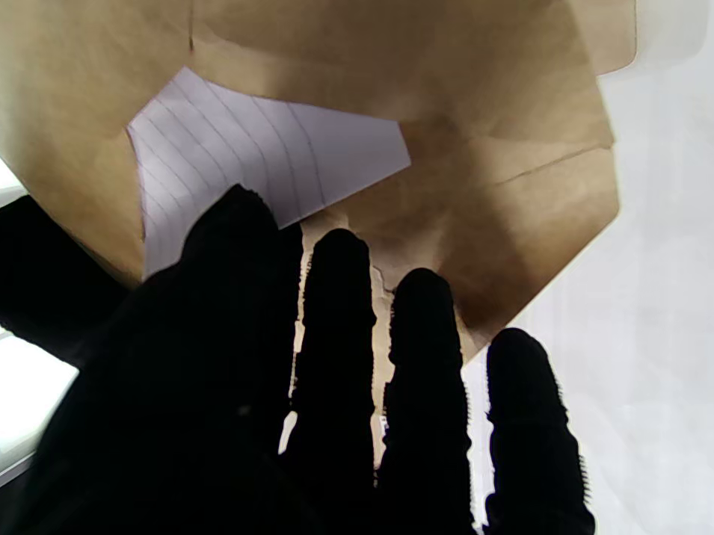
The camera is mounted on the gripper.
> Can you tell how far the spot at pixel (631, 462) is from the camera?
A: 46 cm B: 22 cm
A: 46 cm
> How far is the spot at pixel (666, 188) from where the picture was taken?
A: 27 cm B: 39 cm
B: 39 cm
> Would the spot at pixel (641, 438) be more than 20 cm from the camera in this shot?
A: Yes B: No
A: Yes
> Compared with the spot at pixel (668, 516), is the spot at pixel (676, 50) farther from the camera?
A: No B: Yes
A: No
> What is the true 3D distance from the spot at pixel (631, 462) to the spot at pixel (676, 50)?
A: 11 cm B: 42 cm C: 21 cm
B: 42 cm
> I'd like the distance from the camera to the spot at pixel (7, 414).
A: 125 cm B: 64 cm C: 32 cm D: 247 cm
D: 247 cm
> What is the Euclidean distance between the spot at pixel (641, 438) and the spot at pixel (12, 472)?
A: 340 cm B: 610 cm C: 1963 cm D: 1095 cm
A: 340 cm
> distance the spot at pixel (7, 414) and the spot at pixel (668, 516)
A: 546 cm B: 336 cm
B: 336 cm
